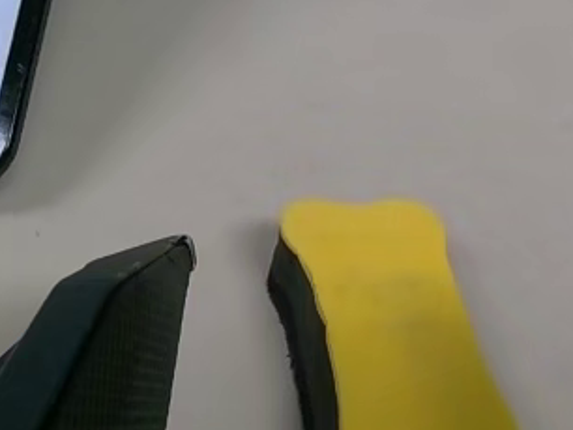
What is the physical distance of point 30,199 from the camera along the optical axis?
166 millimetres

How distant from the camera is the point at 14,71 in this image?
0.164 meters

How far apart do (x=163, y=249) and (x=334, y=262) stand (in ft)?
0.182

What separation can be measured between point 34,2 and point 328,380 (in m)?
0.106

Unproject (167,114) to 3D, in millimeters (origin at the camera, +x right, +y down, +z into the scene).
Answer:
(-30, -26, 193)

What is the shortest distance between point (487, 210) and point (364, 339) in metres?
0.070

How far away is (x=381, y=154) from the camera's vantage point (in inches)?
7.76

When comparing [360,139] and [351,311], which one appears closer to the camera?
[351,311]

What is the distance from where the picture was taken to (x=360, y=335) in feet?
0.439

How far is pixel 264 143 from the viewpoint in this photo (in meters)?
0.193

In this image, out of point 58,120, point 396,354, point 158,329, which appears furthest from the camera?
point 58,120

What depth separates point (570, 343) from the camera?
0.157m

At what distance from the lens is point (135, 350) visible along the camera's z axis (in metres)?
0.082

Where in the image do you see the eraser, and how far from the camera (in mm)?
(392, 387), 127 mm

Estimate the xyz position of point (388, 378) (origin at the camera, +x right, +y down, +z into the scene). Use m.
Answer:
(0.018, 0.028, 0.128)

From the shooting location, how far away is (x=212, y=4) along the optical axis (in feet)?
0.767

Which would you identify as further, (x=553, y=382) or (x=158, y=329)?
(x=553, y=382)
